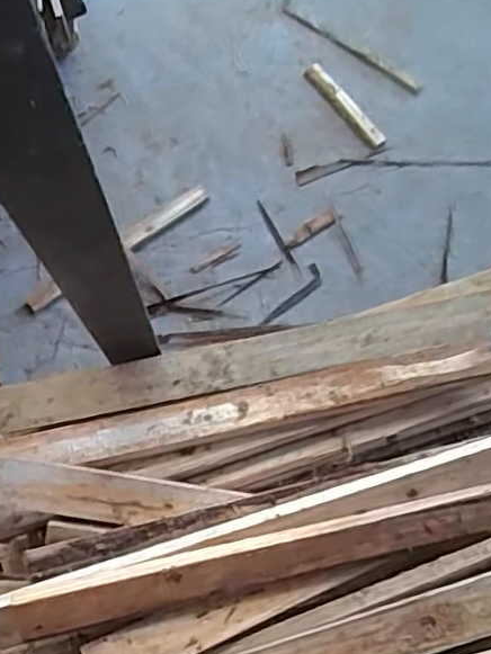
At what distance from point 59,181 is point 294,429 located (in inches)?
13.78

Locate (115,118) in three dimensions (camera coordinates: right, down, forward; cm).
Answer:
(-32.4, -51.3, 182.4)

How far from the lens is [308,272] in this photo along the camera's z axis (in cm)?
170.7

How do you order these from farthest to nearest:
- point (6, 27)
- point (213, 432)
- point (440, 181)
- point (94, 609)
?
point (440, 181)
point (213, 432)
point (94, 609)
point (6, 27)

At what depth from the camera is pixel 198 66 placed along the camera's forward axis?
6.068 ft

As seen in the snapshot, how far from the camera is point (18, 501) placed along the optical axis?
0.575 m

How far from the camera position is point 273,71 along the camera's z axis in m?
1.862

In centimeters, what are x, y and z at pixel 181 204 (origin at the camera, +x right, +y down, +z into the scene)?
(-15.3, -28.9, 174.1)

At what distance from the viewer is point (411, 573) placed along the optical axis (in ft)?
1.828

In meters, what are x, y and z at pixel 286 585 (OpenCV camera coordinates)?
(0.033, 0.210, 0.565)

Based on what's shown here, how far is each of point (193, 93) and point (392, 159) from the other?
0.514 meters

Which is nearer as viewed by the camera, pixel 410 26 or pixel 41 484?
pixel 41 484

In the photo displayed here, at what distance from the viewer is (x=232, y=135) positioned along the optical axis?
1.806 m

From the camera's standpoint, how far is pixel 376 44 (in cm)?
188.4

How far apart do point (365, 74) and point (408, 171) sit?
0.910 ft

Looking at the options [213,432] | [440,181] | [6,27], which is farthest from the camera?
[440,181]

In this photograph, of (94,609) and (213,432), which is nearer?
(94,609)

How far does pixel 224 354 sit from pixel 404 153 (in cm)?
130.6

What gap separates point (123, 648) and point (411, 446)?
0.993 ft

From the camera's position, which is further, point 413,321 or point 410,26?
point 410,26

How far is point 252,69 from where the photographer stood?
6.145 ft

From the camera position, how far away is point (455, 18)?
1.931 meters

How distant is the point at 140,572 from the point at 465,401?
0.324 meters
